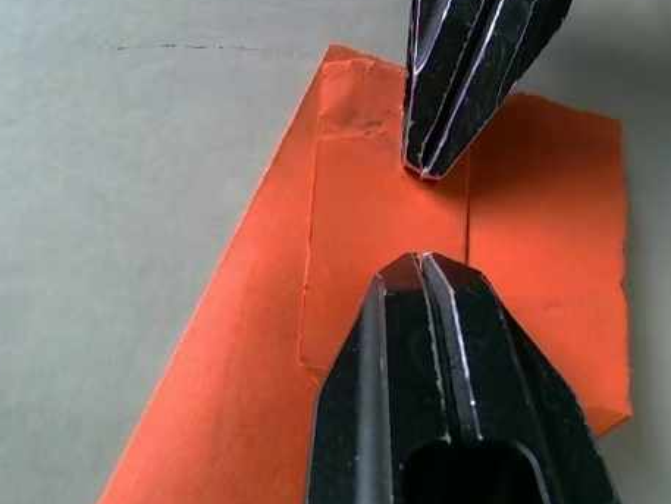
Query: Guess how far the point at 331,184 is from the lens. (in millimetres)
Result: roughly 116 millimetres
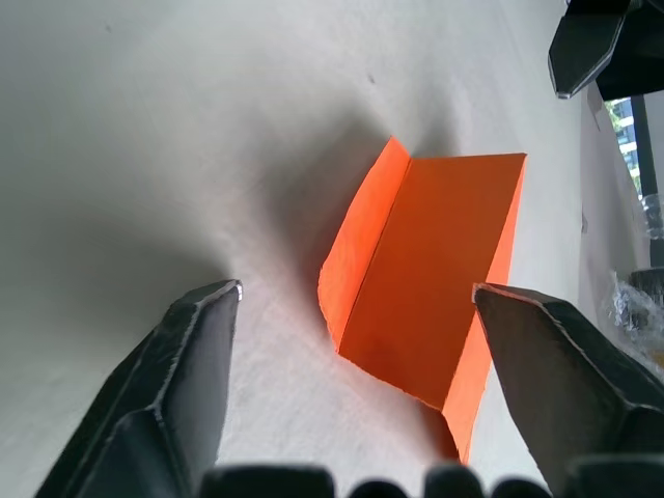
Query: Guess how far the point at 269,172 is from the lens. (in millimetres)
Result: roughly 123 millimetres
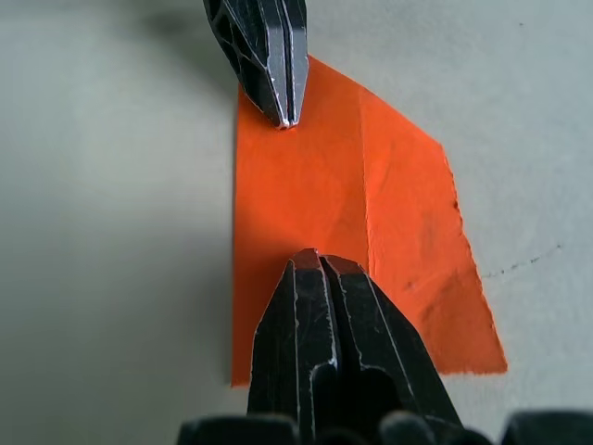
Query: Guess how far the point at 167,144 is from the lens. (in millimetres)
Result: roughly 117 millimetres
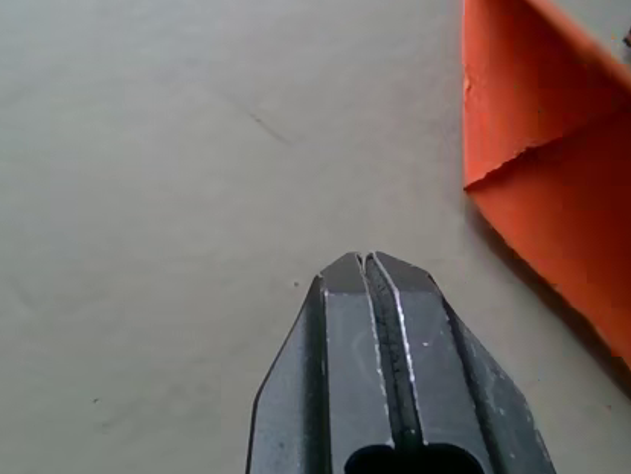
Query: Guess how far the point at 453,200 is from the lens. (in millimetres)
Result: roughly 131 millimetres
